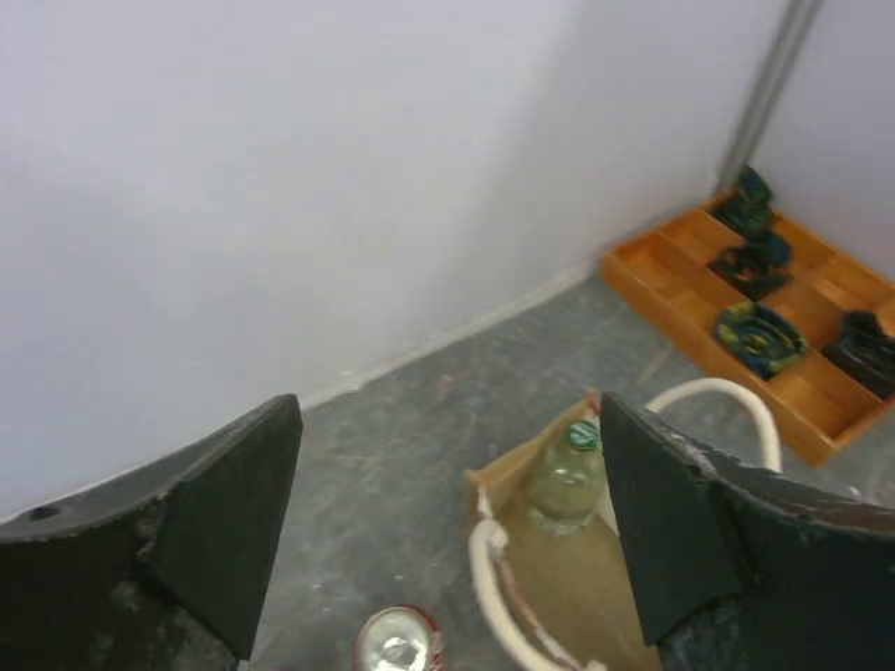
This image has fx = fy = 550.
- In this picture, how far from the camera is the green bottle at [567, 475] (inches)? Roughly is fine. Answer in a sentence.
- I'd say 17 inches.
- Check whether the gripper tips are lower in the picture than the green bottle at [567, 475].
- No.
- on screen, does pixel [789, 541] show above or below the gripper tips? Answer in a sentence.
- Pixel [789, 541] appears below the gripper tips in the camera image.
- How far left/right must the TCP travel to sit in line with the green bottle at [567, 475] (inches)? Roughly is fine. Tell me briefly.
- Just about 4 inches right.
